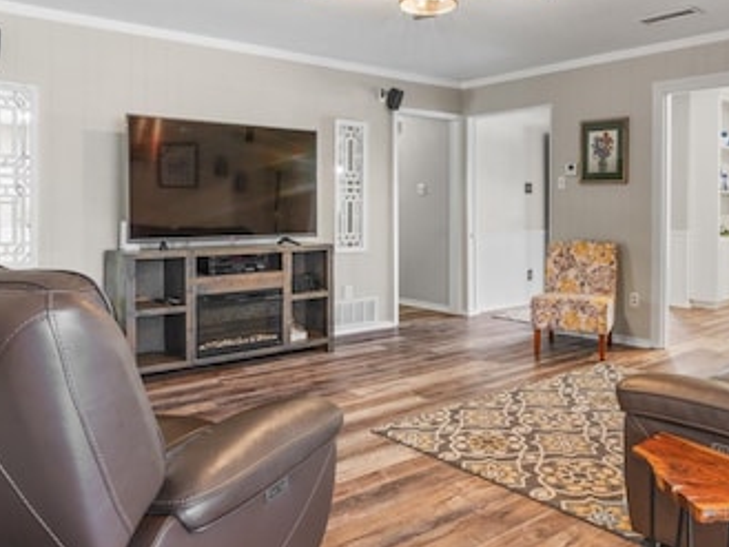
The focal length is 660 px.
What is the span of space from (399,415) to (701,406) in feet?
6.67

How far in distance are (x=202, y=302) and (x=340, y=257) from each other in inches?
60.3

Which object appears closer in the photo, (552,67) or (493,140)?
(552,67)

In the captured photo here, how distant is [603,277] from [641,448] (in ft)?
12.6

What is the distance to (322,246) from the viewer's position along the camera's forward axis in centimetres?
526

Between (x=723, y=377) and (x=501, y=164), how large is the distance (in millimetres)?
4646

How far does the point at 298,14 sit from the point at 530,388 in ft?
9.48

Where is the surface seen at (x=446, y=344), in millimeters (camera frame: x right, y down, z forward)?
(693, 572, 5540)

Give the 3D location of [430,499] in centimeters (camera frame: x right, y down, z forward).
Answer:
(27, 89, 271)

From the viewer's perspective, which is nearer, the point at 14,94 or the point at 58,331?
the point at 58,331

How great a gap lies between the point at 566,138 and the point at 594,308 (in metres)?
1.67

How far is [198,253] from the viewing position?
4.61 meters

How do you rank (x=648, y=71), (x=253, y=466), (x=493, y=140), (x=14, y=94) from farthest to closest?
(x=493, y=140), (x=648, y=71), (x=14, y=94), (x=253, y=466)

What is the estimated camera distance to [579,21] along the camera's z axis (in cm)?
435

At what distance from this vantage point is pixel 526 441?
3.29 m

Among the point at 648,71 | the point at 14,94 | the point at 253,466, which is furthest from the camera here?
the point at 648,71

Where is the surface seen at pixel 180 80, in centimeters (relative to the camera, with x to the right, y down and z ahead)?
(-138, -147, 494)

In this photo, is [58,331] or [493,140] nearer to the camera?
[58,331]

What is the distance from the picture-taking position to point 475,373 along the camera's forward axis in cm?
461

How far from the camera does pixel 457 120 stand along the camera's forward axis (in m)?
6.67

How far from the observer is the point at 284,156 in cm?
516

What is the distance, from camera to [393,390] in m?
4.23

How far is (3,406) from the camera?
1.21 meters
